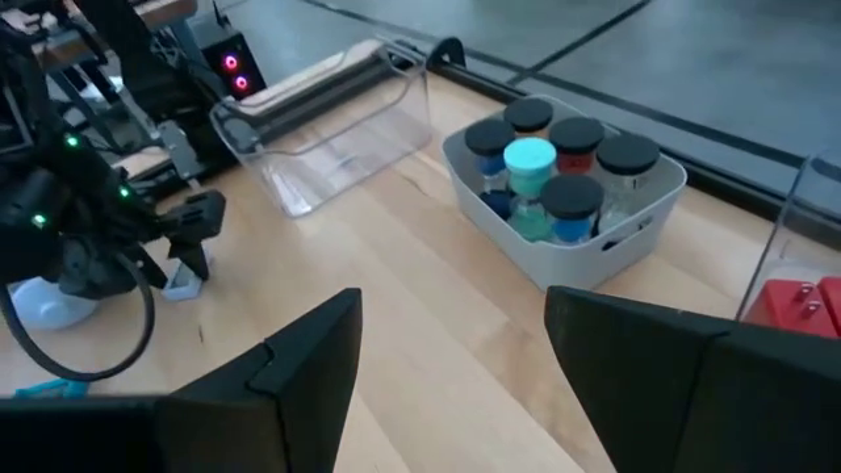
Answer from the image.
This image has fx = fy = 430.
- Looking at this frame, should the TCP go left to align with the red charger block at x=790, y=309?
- no
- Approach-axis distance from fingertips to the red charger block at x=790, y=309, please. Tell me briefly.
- 14.2 cm ahead.
